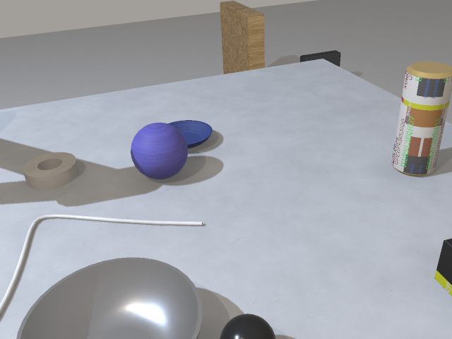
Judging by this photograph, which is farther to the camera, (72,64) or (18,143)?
(72,64)

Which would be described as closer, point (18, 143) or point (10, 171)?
point (10, 171)

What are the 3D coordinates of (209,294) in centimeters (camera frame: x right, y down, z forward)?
(-1.5, 11.4, 41.0)

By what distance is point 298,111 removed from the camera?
0.763 meters

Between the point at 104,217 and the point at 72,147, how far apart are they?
0.703 ft

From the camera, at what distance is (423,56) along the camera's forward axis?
321.0cm

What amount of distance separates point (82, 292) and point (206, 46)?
351.6 cm

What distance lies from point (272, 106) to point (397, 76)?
236.8 cm

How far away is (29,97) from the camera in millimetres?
2876

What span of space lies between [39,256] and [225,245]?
0.195m

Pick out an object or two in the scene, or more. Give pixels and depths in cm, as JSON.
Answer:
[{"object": "ball", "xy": [159, 150], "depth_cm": 54.5}]

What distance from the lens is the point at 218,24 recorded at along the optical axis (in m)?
4.421

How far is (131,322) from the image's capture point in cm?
38.1

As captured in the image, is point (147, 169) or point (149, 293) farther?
point (147, 169)

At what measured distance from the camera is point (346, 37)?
3767 mm

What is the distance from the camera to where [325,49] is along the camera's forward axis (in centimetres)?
347.1

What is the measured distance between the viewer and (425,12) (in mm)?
4427

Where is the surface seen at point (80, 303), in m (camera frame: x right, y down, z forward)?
(-0.124, 0.113, 0.379)
